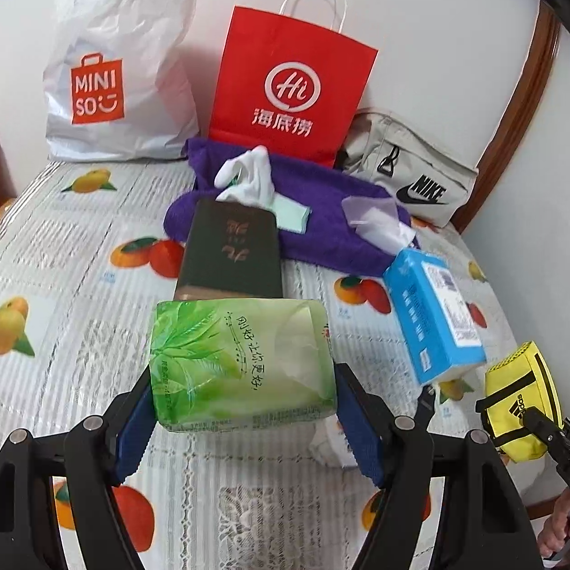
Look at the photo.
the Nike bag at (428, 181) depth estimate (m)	0.43
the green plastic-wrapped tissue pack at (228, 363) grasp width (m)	0.05
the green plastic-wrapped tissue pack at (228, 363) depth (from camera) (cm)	10
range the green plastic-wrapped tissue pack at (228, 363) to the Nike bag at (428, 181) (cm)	55
